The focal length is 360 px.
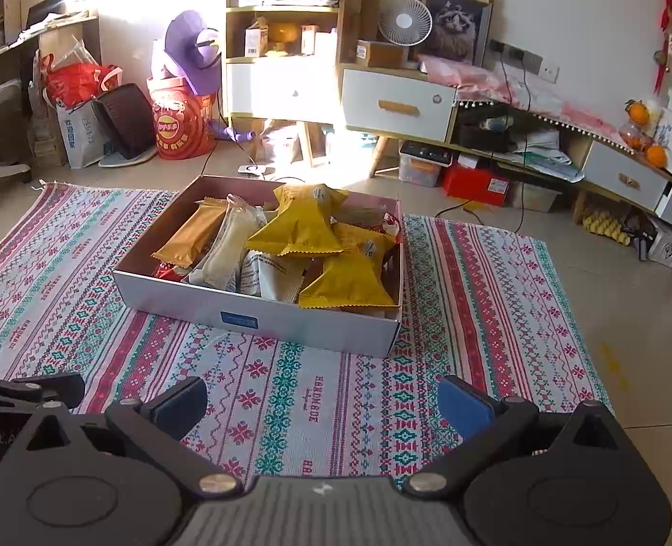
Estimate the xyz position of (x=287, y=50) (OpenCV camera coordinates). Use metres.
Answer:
(-0.165, -0.804, 1.095)

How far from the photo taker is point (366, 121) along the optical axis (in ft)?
3.663

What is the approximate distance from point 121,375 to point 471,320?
328 mm

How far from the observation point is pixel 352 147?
125.7cm

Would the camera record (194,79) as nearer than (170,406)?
No

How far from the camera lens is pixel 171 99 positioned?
1142 mm

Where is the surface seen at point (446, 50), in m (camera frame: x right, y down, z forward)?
(0.423, -0.849, 1.119)

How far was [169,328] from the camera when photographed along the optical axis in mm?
295

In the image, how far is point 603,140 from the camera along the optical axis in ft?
3.172

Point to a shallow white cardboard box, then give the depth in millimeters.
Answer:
[277, 318], 275 millimeters

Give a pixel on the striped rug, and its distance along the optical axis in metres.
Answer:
[478, 296], 0.366 metres

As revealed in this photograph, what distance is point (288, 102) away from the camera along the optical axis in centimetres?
110.5

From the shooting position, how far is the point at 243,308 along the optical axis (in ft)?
0.898

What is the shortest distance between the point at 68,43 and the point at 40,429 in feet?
5.946

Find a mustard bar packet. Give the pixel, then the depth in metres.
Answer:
(188, 237), 0.318 metres

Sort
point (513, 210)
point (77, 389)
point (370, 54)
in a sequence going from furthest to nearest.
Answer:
point (513, 210), point (370, 54), point (77, 389)

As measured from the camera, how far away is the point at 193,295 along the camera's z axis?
10.78 inches

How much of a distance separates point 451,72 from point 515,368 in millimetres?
1037

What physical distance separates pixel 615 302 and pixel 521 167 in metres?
0.578

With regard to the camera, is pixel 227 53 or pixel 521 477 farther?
pixel 227 53
